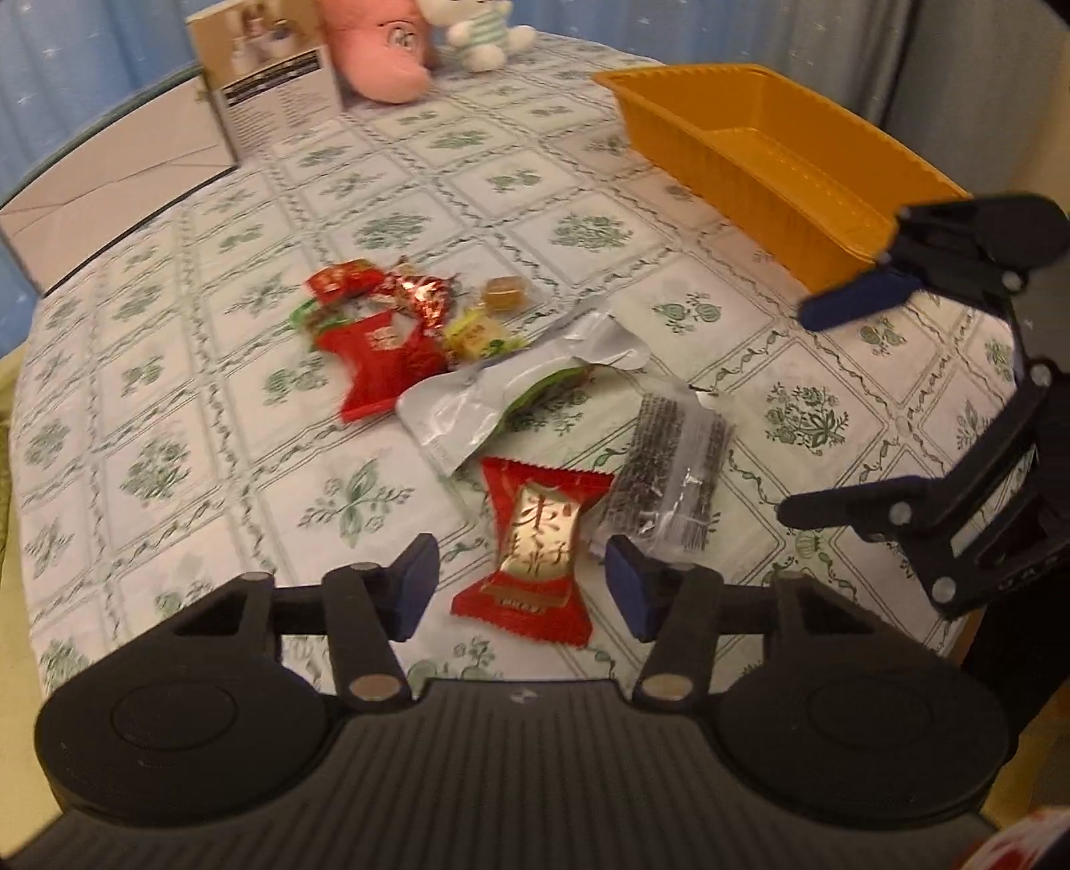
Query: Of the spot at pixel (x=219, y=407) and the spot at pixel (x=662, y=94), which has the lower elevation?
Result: the spot at pixel (x=219, y=407)
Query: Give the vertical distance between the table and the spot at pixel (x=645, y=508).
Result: 2.0 centimeters
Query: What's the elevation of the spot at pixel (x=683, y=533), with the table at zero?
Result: 2.1 centimeters
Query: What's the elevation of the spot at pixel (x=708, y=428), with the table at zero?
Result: 2.0 centimeters
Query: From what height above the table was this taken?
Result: 19.8 centimeters
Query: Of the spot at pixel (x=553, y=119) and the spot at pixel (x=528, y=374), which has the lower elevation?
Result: the spot at pixel (x=553, y=119)
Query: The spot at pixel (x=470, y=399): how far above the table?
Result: 1.8 centimeters
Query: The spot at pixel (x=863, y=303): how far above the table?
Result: 7.2 centimeters
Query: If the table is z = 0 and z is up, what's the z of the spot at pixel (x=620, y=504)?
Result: 1.9 centimeters
